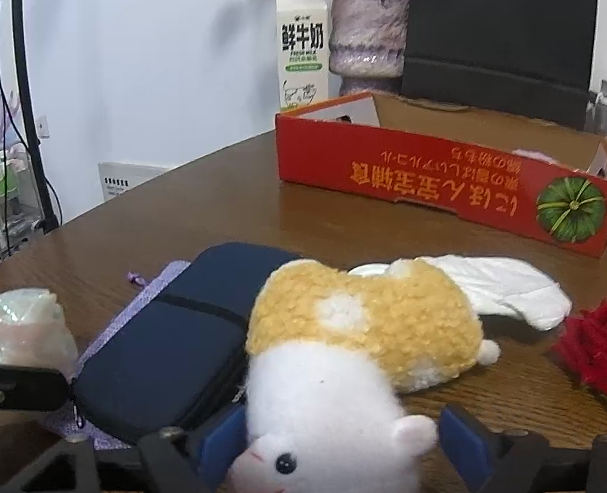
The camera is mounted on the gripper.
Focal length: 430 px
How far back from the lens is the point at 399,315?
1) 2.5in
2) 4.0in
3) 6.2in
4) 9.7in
3
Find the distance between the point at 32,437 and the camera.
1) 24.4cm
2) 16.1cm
2
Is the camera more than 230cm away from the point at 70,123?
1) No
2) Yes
1
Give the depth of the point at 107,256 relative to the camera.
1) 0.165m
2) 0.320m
2
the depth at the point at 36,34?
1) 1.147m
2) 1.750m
1
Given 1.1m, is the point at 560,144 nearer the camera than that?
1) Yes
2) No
1
